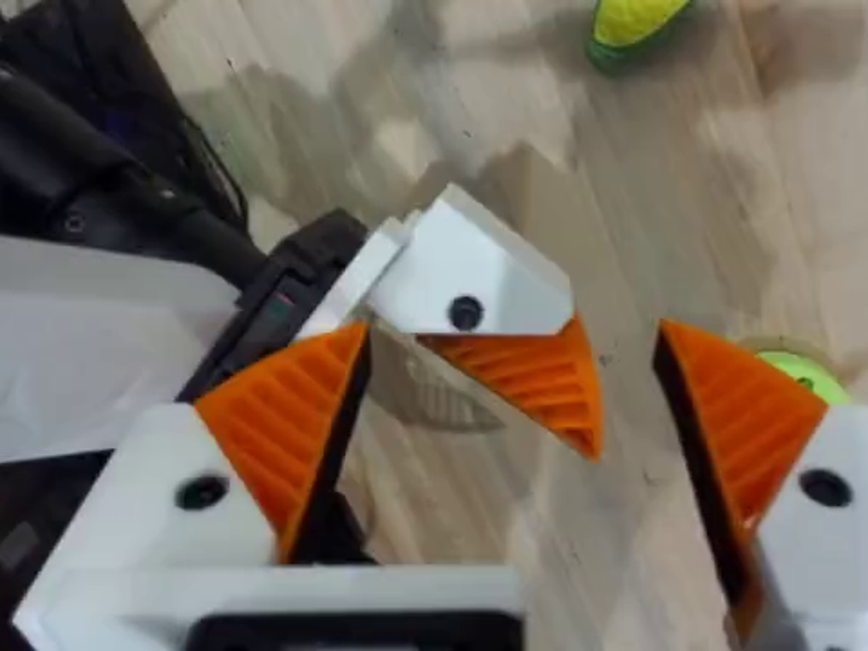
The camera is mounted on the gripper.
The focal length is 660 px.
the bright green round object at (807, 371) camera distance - 13.9 inches.
